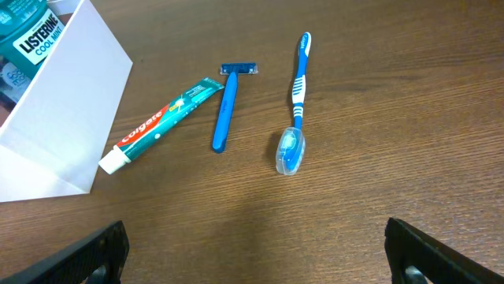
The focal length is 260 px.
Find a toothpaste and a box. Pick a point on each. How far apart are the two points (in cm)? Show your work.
Toothpaste: pixel (147, 133), depth ≈ 24.8 cm
Box: pixel (55, 129), depth ≈ 21.2 cm
Offset across the image ≈ 6.3 cm
Depth offset = 24.8 − 21.2 = 3.6 cm
Total distance = √(offset across the image² + depth offset²) = √(6.3² + 3.6²) = 7.3 cm
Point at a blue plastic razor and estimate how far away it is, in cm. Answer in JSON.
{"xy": [231, 69], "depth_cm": 29.5}
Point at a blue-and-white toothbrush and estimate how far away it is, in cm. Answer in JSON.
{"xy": [289, 152], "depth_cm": 20.6}
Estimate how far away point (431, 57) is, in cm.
25.9
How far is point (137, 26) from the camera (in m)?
0.402
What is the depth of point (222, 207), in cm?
21.1
